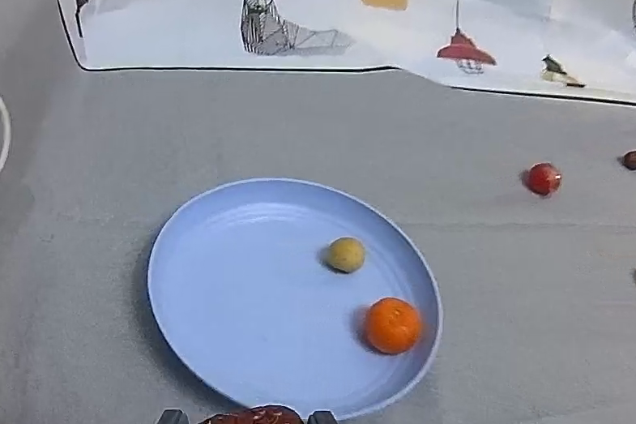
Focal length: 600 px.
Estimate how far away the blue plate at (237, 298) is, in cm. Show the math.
True size ≈ 20.1 cm
Edges: (146, 274), (442, 318)
Size in the image = √((442 - 146)² + (318 - 274)²) = 299 px
Distance = focal length × true size / size in the image = 600 × 20.1 / 299 = 40.3 cm
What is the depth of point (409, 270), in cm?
43.0
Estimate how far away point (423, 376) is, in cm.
39.3
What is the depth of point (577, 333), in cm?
43.3
